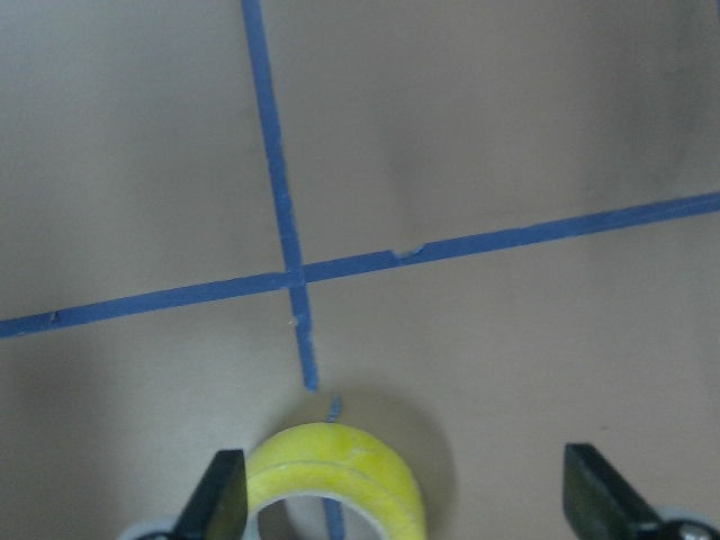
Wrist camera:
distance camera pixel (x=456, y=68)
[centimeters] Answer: It's roughly 27.4 cm from the lens.
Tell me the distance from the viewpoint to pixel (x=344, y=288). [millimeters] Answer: The camera is 285 mm from pixel (x=344, y=288).
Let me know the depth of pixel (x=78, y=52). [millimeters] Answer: Roughly 284 mm from the viewpoint.
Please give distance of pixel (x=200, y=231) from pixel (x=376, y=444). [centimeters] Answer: Roughly 15.0 cm.
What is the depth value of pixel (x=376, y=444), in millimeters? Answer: 279 mm, roughly.
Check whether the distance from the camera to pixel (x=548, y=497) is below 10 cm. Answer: No.
